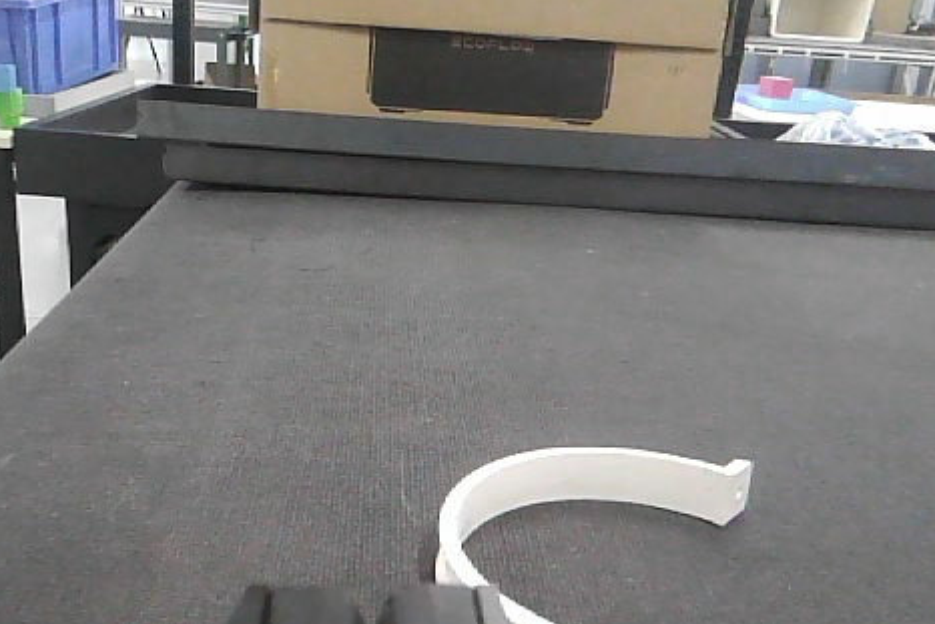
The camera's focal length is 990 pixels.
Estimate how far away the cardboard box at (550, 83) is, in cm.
97.7
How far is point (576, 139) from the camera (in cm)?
96.5
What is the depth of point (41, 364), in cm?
56.9
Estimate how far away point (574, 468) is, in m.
0.454
